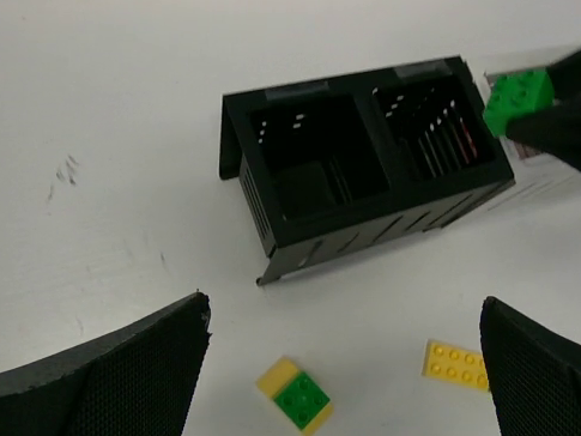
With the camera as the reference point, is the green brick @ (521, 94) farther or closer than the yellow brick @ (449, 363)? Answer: closer
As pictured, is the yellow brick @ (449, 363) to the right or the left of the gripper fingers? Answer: right
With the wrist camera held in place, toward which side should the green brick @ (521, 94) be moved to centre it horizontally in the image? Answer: left
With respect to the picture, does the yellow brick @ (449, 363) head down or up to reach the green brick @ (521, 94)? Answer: up
